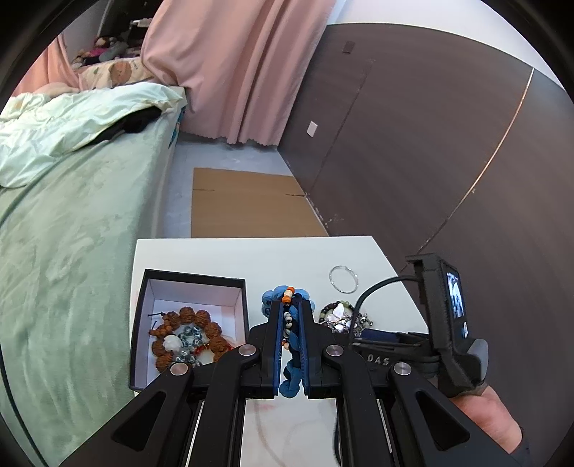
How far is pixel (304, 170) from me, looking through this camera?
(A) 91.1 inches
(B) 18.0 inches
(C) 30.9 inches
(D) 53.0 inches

(D)

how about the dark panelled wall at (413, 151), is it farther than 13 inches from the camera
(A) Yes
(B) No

(A)

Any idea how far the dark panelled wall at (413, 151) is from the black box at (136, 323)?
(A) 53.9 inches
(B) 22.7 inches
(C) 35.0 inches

(C)

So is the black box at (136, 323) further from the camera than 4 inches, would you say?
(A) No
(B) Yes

(B)

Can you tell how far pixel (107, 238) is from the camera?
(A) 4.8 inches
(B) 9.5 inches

(B)

